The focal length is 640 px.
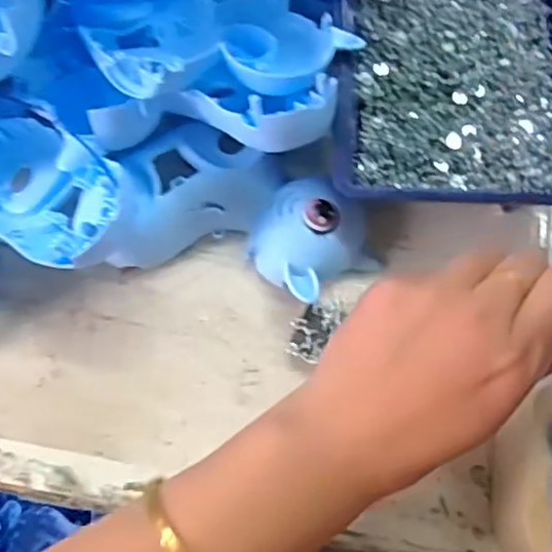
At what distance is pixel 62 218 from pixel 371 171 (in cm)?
16.8

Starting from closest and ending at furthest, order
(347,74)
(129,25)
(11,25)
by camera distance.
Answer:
(11,25), (347,74), (129,25)

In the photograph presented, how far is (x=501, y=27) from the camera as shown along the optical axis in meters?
0.36

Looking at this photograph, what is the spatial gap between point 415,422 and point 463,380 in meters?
0.02

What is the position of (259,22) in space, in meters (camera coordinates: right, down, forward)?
(-0.009, -0.140, 0.352)

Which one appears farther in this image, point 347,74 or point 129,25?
point 129,25

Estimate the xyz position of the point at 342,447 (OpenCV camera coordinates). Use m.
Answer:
(0.024, 0.062, 0.234)

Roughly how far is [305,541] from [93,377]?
0.17 meters

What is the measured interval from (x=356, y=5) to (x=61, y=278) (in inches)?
8.98

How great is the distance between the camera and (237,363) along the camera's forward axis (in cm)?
35.5

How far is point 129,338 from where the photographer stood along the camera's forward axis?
36.4cm

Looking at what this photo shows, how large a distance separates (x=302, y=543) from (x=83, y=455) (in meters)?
0.16

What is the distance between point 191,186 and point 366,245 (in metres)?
0.10

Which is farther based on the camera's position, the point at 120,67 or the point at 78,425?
the point at 78,425

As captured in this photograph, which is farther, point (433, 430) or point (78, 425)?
point (78, 425)

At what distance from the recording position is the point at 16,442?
1.151 ft

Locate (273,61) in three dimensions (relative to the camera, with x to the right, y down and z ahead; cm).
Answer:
(-0.1, -11.5, 34.3)

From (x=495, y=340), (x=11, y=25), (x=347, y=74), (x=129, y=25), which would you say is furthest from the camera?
(x=129, y=25)

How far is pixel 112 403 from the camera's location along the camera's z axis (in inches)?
13.88

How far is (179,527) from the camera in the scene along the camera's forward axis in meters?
0.23

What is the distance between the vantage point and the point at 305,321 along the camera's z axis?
34.4 cm

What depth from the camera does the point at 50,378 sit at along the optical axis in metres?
0.36

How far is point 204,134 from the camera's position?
0.36 metres
